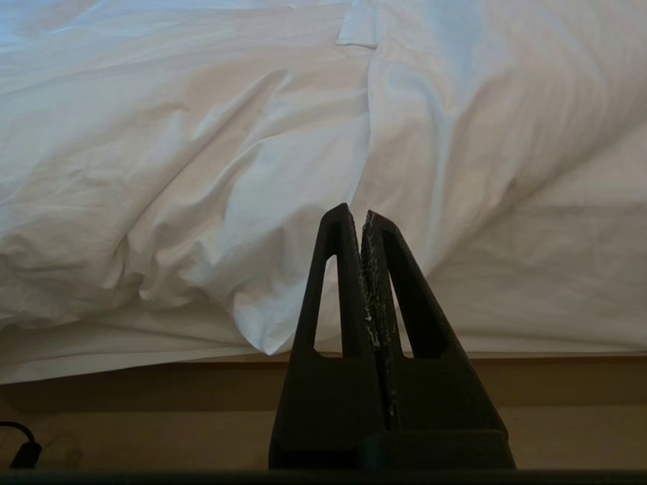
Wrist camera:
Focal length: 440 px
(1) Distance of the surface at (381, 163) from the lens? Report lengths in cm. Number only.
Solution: 32.8
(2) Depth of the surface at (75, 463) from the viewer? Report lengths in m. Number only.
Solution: 0.737
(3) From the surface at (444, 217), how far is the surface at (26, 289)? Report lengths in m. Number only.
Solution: 0.366
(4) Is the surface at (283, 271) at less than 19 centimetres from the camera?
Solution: No
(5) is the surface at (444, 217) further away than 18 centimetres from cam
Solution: Yes
